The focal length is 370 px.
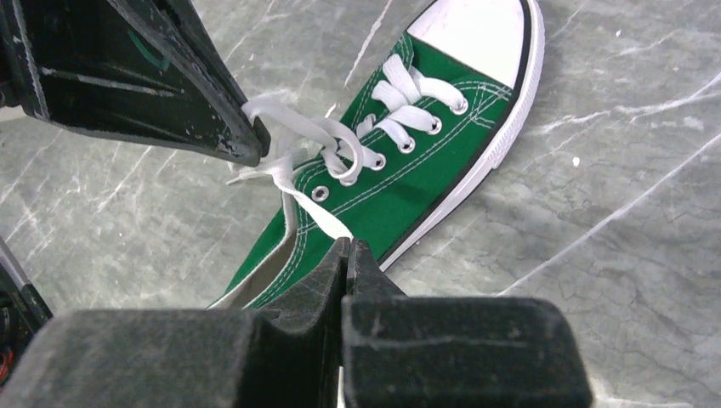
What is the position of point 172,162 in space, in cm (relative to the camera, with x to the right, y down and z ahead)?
(-17.9, -3.6, 33.6)

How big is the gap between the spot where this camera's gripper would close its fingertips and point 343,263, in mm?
33

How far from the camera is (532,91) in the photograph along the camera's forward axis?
19.6 cm

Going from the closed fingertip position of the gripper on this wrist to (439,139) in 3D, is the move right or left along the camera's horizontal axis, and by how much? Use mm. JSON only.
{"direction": "right", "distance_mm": 44}

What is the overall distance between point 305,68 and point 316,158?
12.6cm

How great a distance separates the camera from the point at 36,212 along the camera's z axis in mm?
419

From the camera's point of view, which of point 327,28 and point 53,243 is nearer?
point 327,28

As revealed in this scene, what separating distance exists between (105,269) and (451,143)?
0.350 m

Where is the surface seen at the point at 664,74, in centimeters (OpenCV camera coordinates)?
(15.5, -6.7, 19.1)

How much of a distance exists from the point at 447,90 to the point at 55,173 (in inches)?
17.94

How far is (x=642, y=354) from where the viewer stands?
17.7cm

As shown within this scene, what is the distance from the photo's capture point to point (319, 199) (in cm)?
19.7

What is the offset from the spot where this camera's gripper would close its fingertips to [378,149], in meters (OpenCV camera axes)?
(0.012, -0.047, 0.049)

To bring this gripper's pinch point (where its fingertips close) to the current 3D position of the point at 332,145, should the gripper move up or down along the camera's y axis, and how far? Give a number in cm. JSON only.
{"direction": "up", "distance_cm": 4.8}

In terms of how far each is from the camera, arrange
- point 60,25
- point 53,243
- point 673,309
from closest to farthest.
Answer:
point 60,25 < point 673,309 < point 53,243

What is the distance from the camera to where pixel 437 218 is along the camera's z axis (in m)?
0.209

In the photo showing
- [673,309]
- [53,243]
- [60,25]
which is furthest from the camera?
[53,243]

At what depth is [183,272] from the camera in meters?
0.309

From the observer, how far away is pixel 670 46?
192mm

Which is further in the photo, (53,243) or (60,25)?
(53,243)

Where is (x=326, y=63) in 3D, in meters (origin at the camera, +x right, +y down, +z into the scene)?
(-0.031, -0.106, 0.282)

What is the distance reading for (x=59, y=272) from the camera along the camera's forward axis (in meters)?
0.382

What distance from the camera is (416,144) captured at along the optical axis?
0.199 metres

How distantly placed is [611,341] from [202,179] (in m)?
0.309

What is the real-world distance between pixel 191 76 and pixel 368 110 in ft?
0.317

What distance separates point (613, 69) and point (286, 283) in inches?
8.47

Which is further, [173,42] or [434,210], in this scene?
[434,210]
